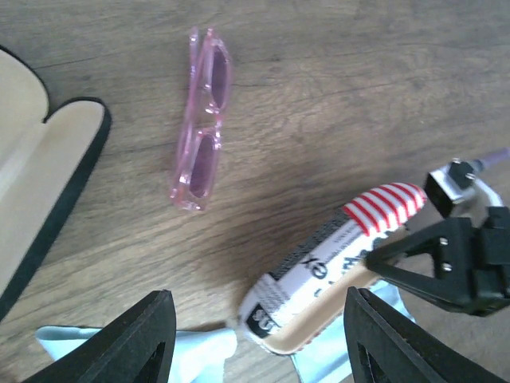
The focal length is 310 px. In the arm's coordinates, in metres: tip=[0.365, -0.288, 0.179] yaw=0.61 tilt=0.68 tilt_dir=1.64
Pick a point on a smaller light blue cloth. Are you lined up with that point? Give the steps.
Smaller light blue cloth: at (201, 353)
Spot straight below the gripper: (179, 264)
Error right in the image ~ 0.018 m
Error up in the image ~ -0.071 m
Image right, in the arm's axes = (cos(yaw), sin(yaw)) = (cos(0.61), sin(0.61)) = (0.820, 0.573)
Image up, in the arm's axes = (-sin(yaw), cos(yaw)) = (-0.573, 0.820)
Move = error right * image right + error up * image up = 0.018 * (0.820, 0.573) + (-0.071) * (-0.573, 0.820) = (0.055, -0.048) m
Target = tip + move = (0.365, -0.288) + (0.055, -0.048) = (0.420, -0.336) m
Length of the move = sqrt(0.055**2 + (-0.048)**2) = 0.073 m
Lined up (within 0.02 m)? 0.073 >= 0.02, so no
